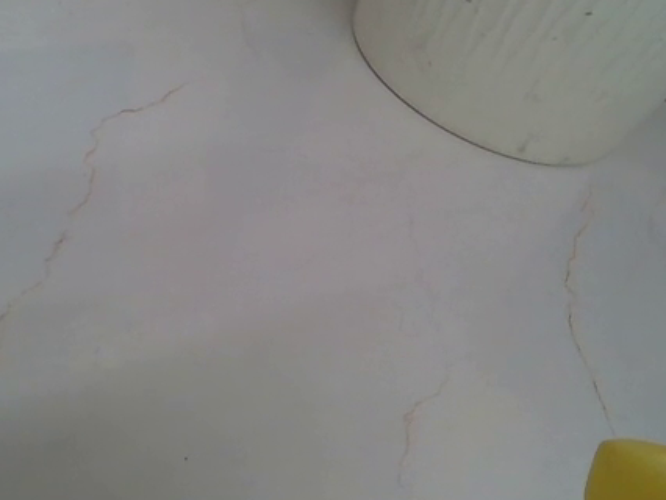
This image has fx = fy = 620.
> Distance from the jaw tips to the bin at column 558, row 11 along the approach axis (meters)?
I'd say 0.276 m.
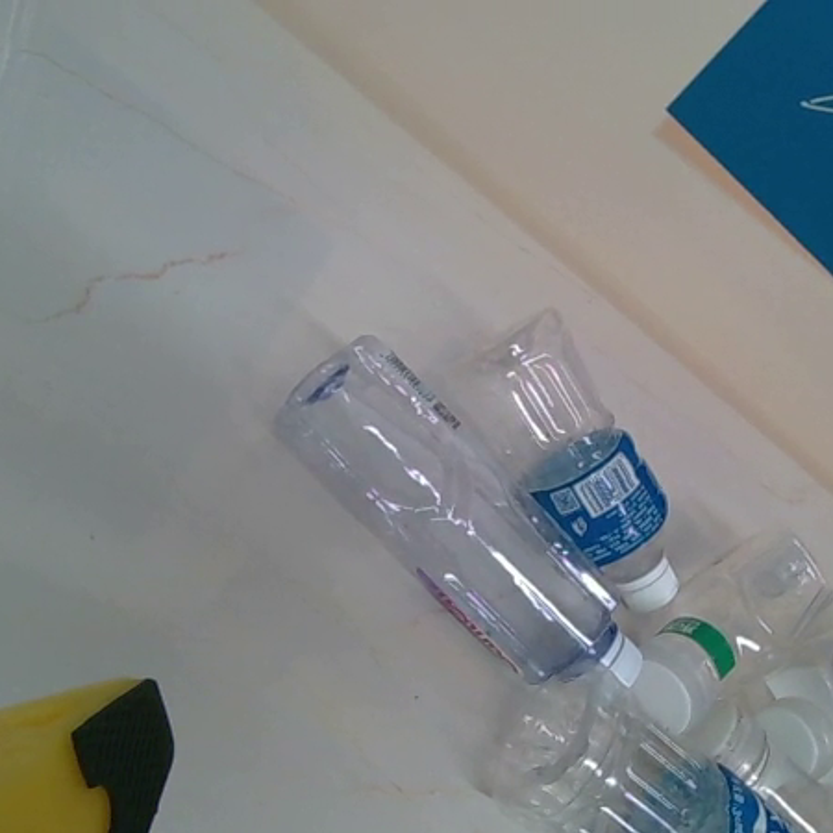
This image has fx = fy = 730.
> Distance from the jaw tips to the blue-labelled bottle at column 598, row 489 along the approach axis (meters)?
I'd say 0.226 m.
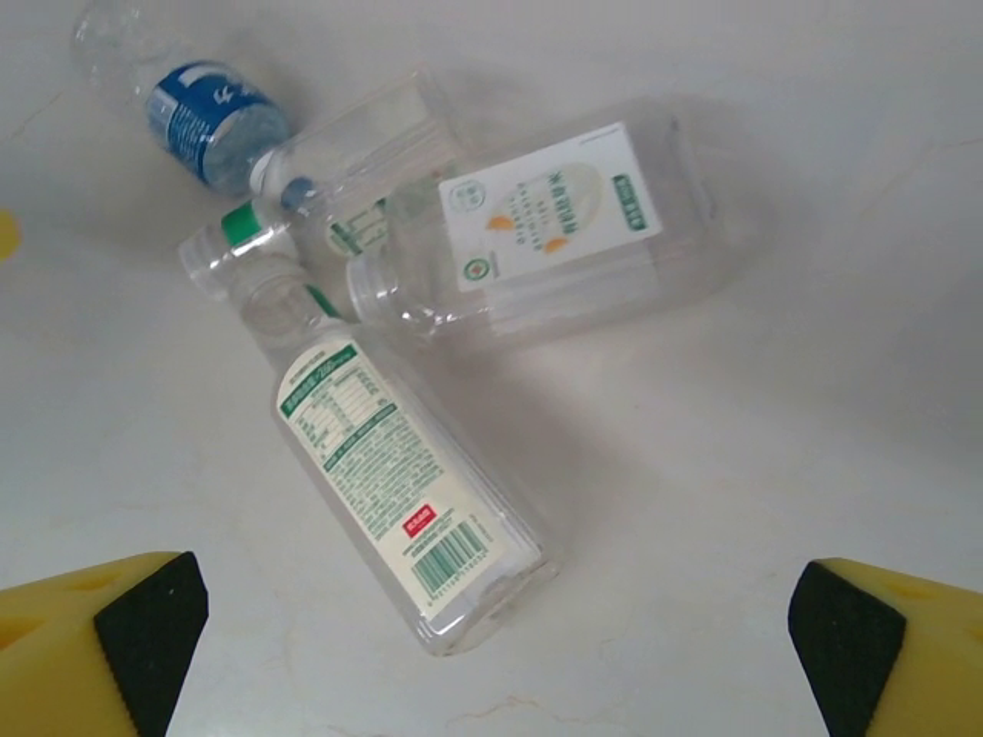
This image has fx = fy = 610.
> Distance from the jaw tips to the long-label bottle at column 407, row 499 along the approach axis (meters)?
I'd say 0.103 m.
